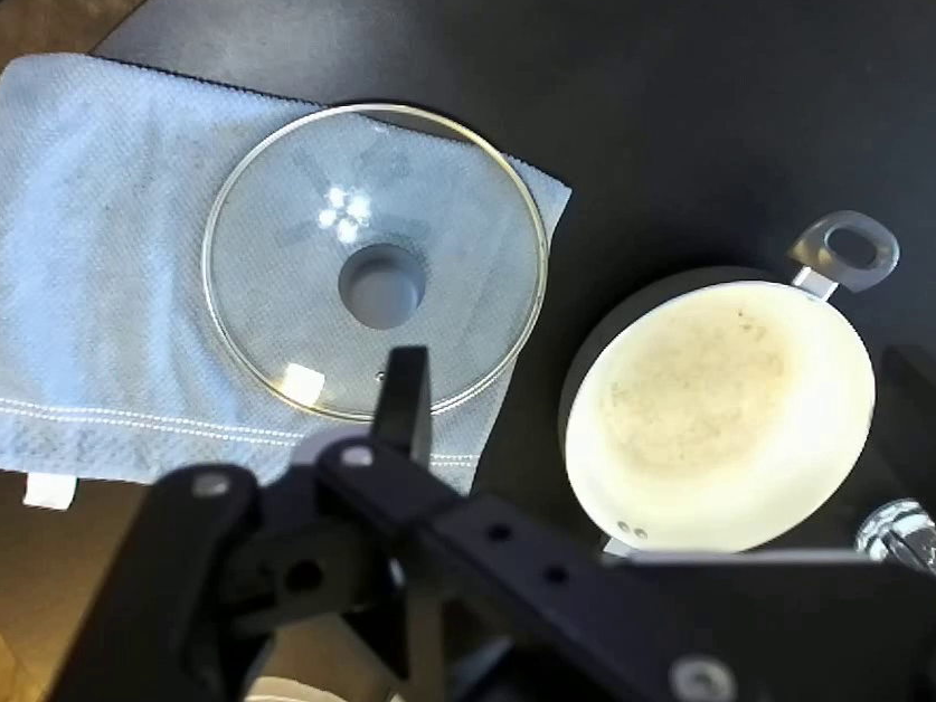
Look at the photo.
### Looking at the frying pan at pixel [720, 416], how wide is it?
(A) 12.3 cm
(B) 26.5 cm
(B) 26.5 cm

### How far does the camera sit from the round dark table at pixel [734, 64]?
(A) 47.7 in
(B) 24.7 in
(B) 24.7 in

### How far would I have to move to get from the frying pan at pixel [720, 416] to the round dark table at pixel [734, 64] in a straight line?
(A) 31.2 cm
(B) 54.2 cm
(A) 31.2 cm

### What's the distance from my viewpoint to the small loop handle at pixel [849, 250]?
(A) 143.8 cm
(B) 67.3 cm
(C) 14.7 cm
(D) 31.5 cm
(B) 67.3 cm

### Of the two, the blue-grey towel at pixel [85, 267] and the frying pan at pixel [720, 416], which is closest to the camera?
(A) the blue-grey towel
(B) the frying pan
(A) the blue-grey towel

